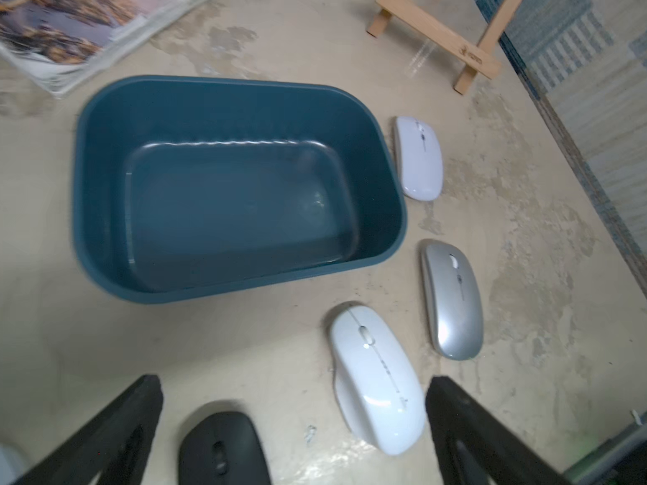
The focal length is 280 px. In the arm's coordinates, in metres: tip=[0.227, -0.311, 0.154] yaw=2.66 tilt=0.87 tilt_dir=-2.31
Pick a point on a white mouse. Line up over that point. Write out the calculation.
White mouse: at (376, 384)
Spot straight below the gripper: (247, 362)
Offset right in the image ≈ 0.099 m
Offset up in the image ≈ -0.016 m
Image right, in the arm's axes = (cos(yaw), sin(yaw)) = (cos(2.66), sin(2.66)) = (-0.886, 0.463)
Image up, in the arm's axes = (-sin(yaw), cos(yaw)) = (-0.463, -0.886)
Move = offset right × image right + offset up × image up = 0.099 × (-0.886, 0.463) + (-0.016) × (-0.463, -0.886) = (-0.080, 0.060) m
New position = tip + move = (0.227, -0.311) + (-0.080, 0.060) = (0.147, -0.251) m
Length of the move = √((-0.080)² + 0.060²) = 0.100 m
Lined up before the move (within 0.02 m)? 0.100 ≥ 0.02, so no
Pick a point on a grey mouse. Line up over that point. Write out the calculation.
Grey mouse: at (448, 277)
Spot straight below the gripper: (247, 362)
Offset right in the image ≈ 0.204 m
Offset up in the image ≈ 0.072 m
Image right, in the arm's axes = (cos(yaw), sin(yaw)) = (cos(2.66), sin(2.66)) = (-0.886, 0.463)
Image up, in the arm's axes = (-sin(yaw), cos(yaw)) = (-0.463, -0.886)
Move = offset right × image right + offset up × image up = 0.204 × (-0.886, 0.463) + 0.072 × (-0.463, -0.886) = (-0.214, 0.031) m
New position = tip + move = (0.227, -0.311) + (-0.214, 0.031) = (0.013, -0.280) m
Length of the move = √((-0.214)² + 0.031²) = 0.216 m
Lined up before the move (within 0.02 m)? 0.216 ≥ 0.02, so no
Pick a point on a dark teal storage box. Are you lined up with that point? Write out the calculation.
Dark teal storage box: at (236, 187)
Spot straight below the gripper: (247, 362)
Offset right in the image ≈ -0.018 m
Offset up in the image ≈ 0.141 m
Image right, in the arm's axes = (cos(yaw), sin(yaw)) = (cos(2.66), sin(2.66)) = (-0.886, 0.463)
Image up, in the arm's axes = (-sin(yaw), cos(yaw)) = (-0.463, -0.886)
Move = offset right × image right + offset up × image up = -0.018 × (-0.886, 0.463) + 0.141 × (-0.463, -0.886) = (-0.049, -0.133) m
New position = tip + move = (0.227, -0.311) + (-0.049, -0.133) = (0.178, -0.444) m
Length of the move = √((-0.049)² + (-0.133)²) = 0.142 m
Lined up (within 0.02 m)? 0.142 ≥ 0.02, so no
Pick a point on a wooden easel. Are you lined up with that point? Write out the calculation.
Wooden easel: at (395, 6)
Spot straight below the gripper: (247, 362)
Offset right in the image ≈ 0.161 m
Offset up in the image ≈ 0.389 m
Image right, in the arm's axes = (cos(yaw), sin(yaw)) = (cos(2.66), sin(2.66)) = (-0.886, 0.463)
Image up, in the arm's axes = (-sin(yaw), cos(yaw)) = (-0.463, -0.886)
Move = offset right × image right + offset up × image up = 0.161 × (-0.886, 0.463) + 0.389 × (-0.463, -0.886) = (-0.323, -0.270) m
New position = tip + move = (0.227, -0.311) + (-0.323, -0.270) = (-0.096, -0.581) m
Length of the move = √((-0.323)² + (-0.270)²) = 0.421 m
Lined up (within 0.02 m)? 0.421 ≥ 0.02, so no
